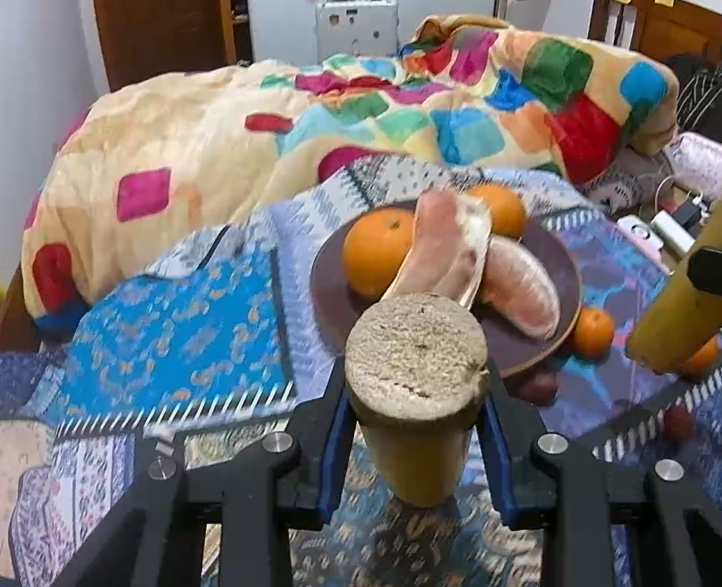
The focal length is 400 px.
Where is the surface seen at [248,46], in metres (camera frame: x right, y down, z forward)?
(-0.619, -1.222, 1.663)

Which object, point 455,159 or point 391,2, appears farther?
point 391,2

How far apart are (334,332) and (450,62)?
0.893m

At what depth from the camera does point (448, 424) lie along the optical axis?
0.267 feet

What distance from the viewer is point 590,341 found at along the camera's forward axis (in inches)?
8.58

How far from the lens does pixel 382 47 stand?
4.766ft

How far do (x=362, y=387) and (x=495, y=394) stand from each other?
0.034 metres

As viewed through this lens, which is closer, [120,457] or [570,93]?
[120,457]

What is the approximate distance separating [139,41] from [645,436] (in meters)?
2.816

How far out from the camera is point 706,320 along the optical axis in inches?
4.80

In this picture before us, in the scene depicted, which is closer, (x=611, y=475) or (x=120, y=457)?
(x=611, y=475)

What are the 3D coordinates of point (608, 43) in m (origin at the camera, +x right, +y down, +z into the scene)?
(0.994, -1.039, 1.155)

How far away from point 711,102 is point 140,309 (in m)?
1.270

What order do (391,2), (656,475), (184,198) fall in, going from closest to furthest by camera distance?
(656,475) < (184,198) < (391,2)

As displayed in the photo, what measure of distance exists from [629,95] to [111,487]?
2.658 ft

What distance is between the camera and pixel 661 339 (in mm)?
147

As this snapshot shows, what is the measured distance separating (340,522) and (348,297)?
0.151 metres

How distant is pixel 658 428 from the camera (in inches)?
7.18

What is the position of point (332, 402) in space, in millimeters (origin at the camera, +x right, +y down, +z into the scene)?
(-7, 26, 92)

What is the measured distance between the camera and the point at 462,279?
0.231 m

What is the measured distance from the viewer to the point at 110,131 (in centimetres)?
54.6

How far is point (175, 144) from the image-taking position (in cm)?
55.2

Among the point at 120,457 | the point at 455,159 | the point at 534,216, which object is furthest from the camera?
the point at 455,159
